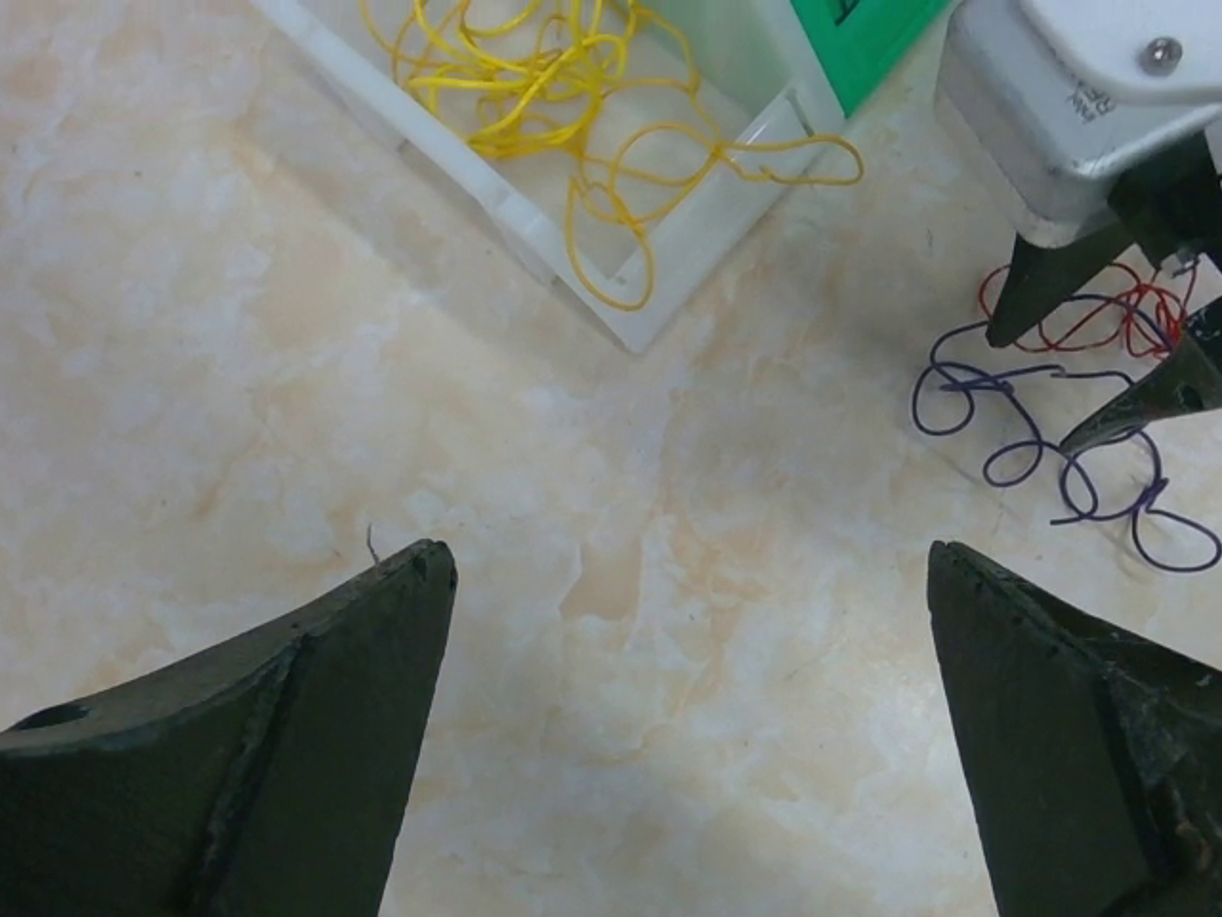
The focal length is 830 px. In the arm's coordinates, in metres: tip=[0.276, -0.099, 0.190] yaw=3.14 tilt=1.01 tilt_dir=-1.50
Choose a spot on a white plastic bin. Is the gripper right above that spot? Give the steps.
White plastic bin: pixel (766, 94)
Going straight down, the gripper lands at: (740, 568)
Error right in the picture: about 0.014 m
Error up in the picture: about 0.179 m
Picture right, in the arm's axes = (cos(yaw), sin(yaw)) = (cos(3.14), sin(3.14)) = (-1.000, 0.002)
Picture up, in the arm's axes = (-sin(yaw), cos(yaw)) = (-0.002, -1.000)
Move = error right * picture right + error up * picture up = 0.014 * (-1.000, 0.002) + 0.179 * (-0.002, -1.000) = (-0.014, -0.179) m
New position = tip + move = (0.276, -0.099) + (-0.014, -0.179) = (0.262, -0.278) m
Distance to move = sqrt((-0.014)^2 + (-0.179)^2) = 0.180 m
Lined up (within 0.02 m)? 0.180 >= 0.02, so no
